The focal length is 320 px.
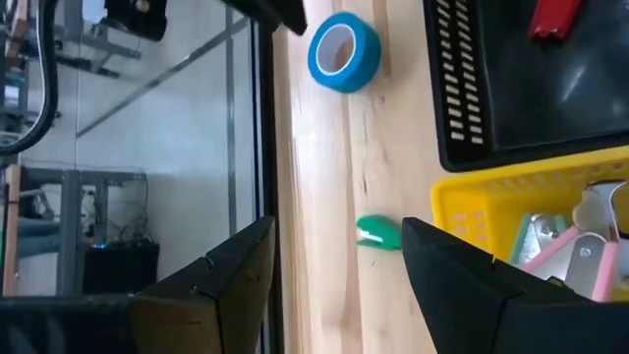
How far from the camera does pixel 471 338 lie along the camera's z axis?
0.067 meters

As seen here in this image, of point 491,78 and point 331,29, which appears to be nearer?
point 491,78

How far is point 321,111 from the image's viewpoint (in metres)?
0.301

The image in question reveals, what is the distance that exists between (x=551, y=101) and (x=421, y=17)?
11.3cm

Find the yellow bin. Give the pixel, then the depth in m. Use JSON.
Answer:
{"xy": [491, 211], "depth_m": 0.193}

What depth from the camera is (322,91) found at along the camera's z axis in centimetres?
30.1

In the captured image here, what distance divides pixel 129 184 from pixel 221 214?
3.859 feet

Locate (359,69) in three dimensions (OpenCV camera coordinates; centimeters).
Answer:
(3.4, -8.8, 25.2)

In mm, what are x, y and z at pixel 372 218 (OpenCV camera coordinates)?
(43, 30, 247)

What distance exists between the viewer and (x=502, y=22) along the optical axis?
0.201 m

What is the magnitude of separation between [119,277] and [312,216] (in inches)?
93.44

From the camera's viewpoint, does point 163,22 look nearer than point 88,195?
Yes

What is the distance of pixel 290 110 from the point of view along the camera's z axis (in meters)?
0.329

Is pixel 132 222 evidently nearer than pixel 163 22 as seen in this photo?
No

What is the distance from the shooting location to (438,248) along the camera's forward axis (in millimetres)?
80

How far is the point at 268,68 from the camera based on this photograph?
34.5 cm

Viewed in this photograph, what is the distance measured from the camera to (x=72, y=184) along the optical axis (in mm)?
2054

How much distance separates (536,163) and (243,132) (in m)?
1.692
